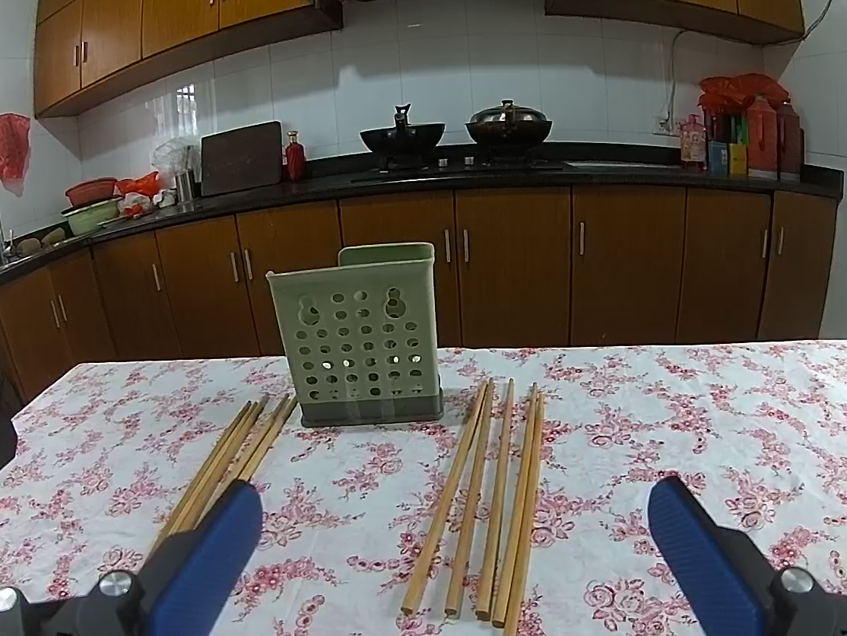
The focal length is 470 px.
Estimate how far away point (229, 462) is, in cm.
35.3
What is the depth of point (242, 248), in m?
1.492
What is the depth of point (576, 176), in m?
1.392
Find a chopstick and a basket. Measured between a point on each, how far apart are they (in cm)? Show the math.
Chopstick: pixel (536, 443), depth ≈ 36.0 cm
Basket: pixel (359, 323), depth ≈ 36.6 cm
Gap in the image plane ≈ 16.9 cm
Depth gap = 36.6 − 36.0 = 0.6 cm
Total distance = √(gap in the image plane² + depth gap²) = √(16.9² + 0.6²) = 16.9 cm
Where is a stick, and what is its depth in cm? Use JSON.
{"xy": [418, 577], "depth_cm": 24.9}
